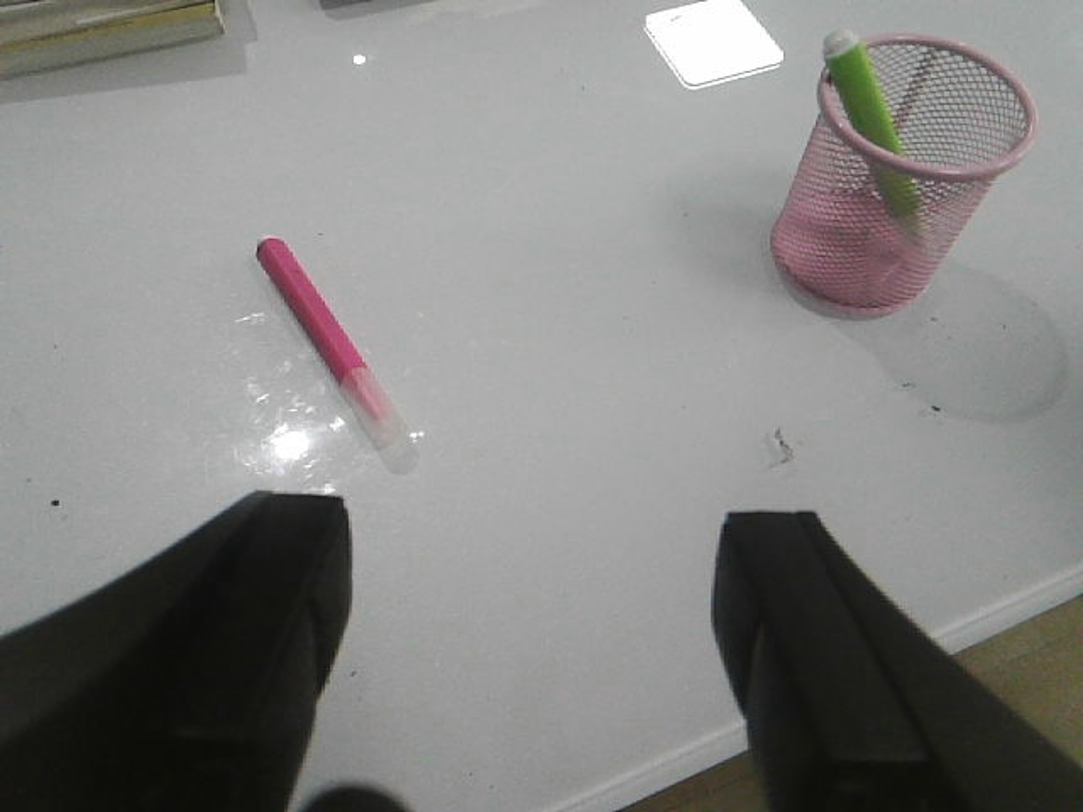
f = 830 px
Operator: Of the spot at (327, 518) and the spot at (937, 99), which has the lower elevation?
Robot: The spot at (937, 99) is lower.
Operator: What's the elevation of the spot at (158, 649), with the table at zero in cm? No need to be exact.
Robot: It's 25 cm up.
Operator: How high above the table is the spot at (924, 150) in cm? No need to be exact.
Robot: It's 5 cm up.
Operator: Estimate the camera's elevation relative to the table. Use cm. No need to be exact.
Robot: It's 33 cm up.
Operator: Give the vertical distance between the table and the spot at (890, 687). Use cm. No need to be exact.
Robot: Its height is 25 cm.
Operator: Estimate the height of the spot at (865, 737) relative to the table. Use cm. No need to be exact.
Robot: It's 25 cm up.
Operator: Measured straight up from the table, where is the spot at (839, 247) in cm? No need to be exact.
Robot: Its height is 4 cm.
